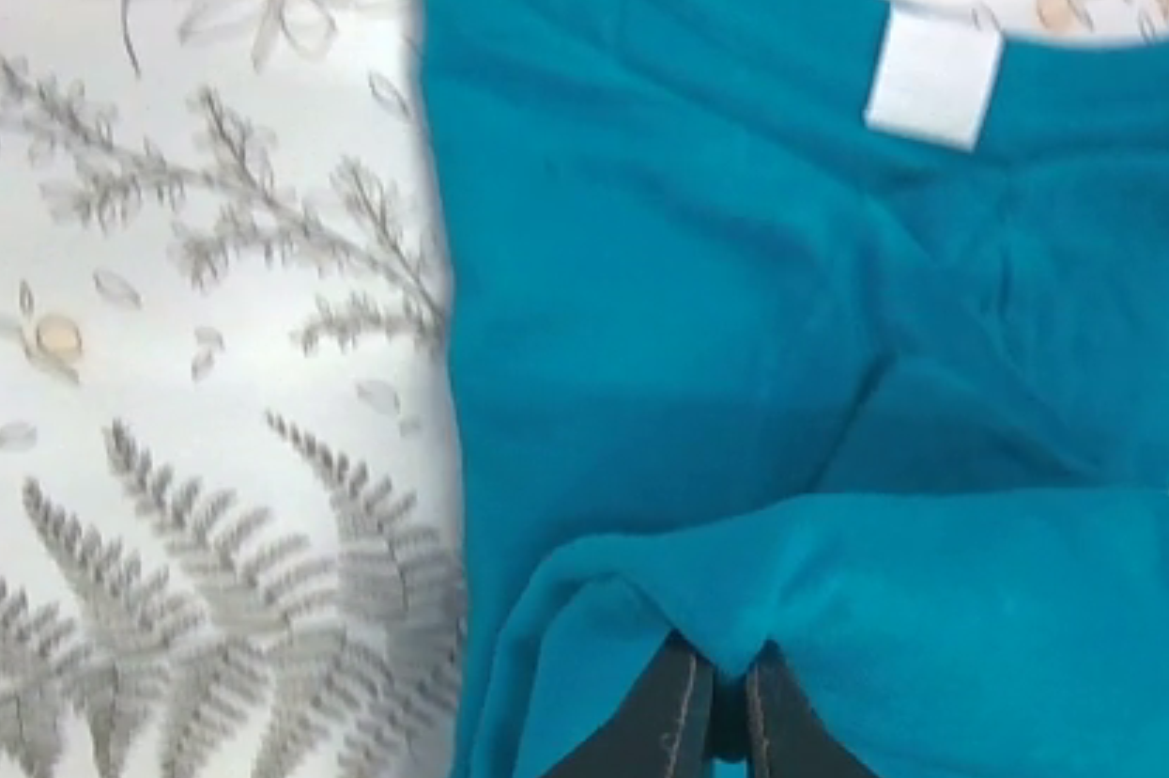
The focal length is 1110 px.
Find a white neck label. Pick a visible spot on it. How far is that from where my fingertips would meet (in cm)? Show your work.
Where the fingertips would meet: pixel (722, 659), depth ≈ 14.9 cm
White neck label: pixel (928, 71), depth ≈ 24.2 cm
Forward = object depth - fingertip depth = 24.2 - 14.9 = 9.3 cm
Right of the fingertips ≈ 4.4 cm
Down from the fingertips ≈ -11.8 cm
Distance = √(forward² + right² + down²) = √(9.3² + 4.4² + (-11.8)²) = 15.7 cm
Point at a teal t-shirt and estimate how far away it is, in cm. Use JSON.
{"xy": [784, 319], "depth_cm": 24.6}
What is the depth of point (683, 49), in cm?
22.1
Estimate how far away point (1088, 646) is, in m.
0.198
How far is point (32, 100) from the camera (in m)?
0.189
